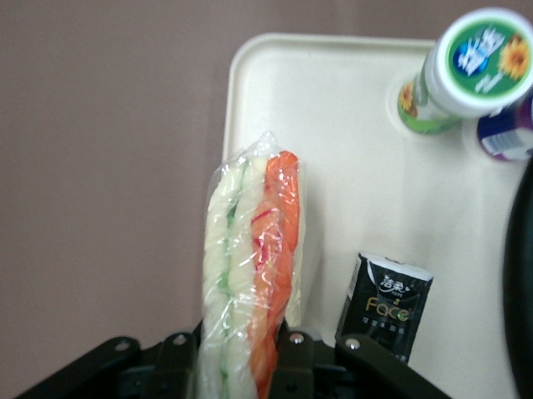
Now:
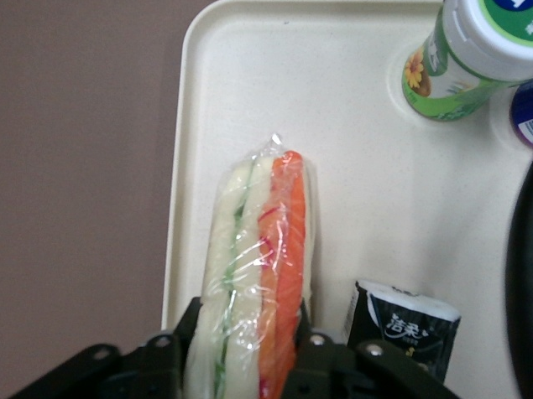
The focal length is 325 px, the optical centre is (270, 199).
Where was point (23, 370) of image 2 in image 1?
[102, 318]
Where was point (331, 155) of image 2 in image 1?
[342, 158]
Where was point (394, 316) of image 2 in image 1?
[386, 277]
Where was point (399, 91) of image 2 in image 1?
[395, 111]
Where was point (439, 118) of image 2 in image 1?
[424, 133]
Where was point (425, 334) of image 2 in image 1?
[407, 289]
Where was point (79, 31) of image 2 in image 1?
[143, 54]
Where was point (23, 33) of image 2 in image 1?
[98, 55]
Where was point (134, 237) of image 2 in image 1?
[188, 219]
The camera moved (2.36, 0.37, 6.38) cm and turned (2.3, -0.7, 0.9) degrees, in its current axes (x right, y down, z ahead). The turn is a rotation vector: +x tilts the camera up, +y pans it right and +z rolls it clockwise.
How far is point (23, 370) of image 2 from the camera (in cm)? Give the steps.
In image 1: (102, 318)
Lens distortion: small
Without the rotation = (102, 318) rotated by (-2.3, 0.7, -0.9) degrees = (106, 335)
Disparity in x = 106 - 23 = 83 px
Pixels from centre = 106 - 270 = -164 px
Depth = (focal length * move right - pixels from centre * move ahead) / disparity = (325 * 2.36 - (-164) * 6.38) / 83 = (767 - (-1046.32)) / 83 = 1813.32 / 83 = 21.8 cm
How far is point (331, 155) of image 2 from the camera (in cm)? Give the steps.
In image 1: (342, 158)
Lens distortion: small
Without the rotation = (342, 158) rotated by (-2.3, 0.7, -0.9) degrees = (345, 170)
Disparity in y = 170 - 155 = 15 px
Pixels from centre = 170 - 199 = -29 px
Depth = (focal length * move down - pixels from centre * move ahead) / disparity = (325 * 0.37 - (-29) * 6.38) / 15 = (120.25 - (-185.02)) / 15 = 305.27 / 15 = 20.4 cm
